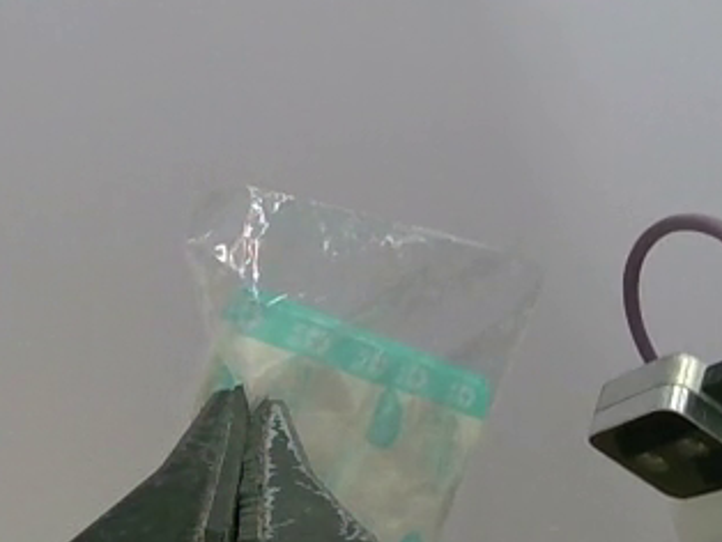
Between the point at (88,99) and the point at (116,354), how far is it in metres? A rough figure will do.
The distance of the point at (116,354) from the point at (88,99) is about 0.18 m.
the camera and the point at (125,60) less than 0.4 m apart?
no
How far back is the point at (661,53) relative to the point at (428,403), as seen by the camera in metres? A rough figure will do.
From the viewpoint, the point at (661,53) is farther than the point at (428,403) by approximately 0.44 m.
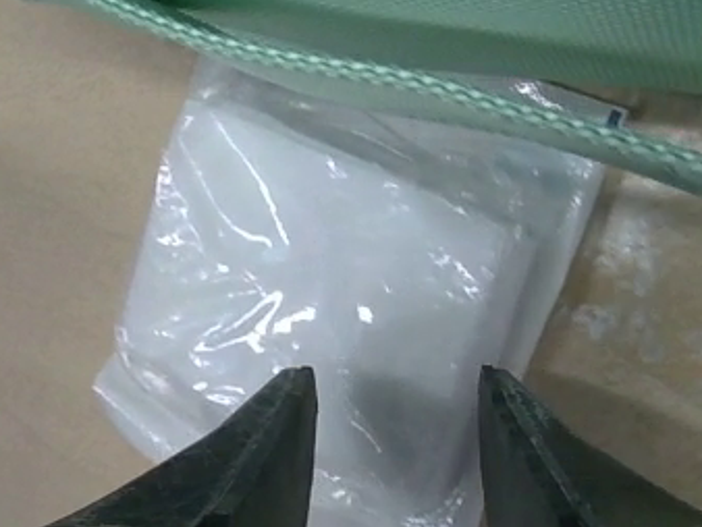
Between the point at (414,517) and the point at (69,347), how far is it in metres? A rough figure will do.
The distance of the point at (69,347) from the point at (414,517) is about 0.10 m.
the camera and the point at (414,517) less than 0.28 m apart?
yes
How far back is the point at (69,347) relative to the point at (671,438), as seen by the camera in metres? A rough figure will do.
From the viewpoint, the point at (69,347) is farther than the point at (671,438) by approximately 0.07 m.
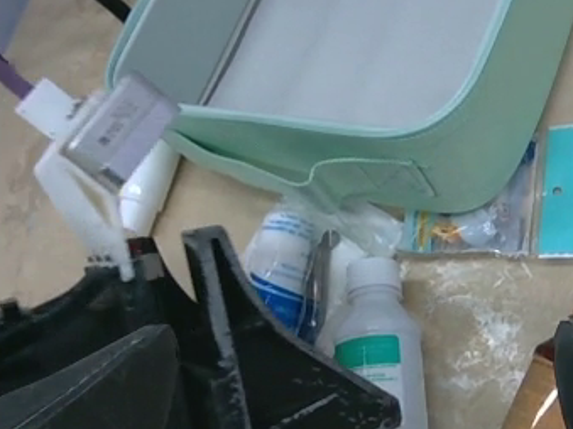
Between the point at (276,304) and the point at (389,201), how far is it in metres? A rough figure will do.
The distance of the point at (389,201) from the point at (276,304) is about 0.08 m.
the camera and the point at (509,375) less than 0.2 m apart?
no
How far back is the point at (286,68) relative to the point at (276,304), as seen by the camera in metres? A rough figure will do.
From the viewpoint, the point at (286,68) is farther than the point at (276,304) by approximately 0.10 m.
